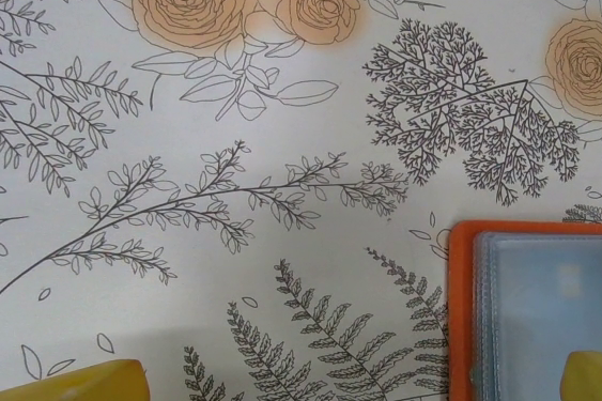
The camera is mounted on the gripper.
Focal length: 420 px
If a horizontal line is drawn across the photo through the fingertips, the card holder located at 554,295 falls above it.
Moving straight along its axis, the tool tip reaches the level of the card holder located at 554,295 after 0.044 m.
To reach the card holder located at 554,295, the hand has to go right.
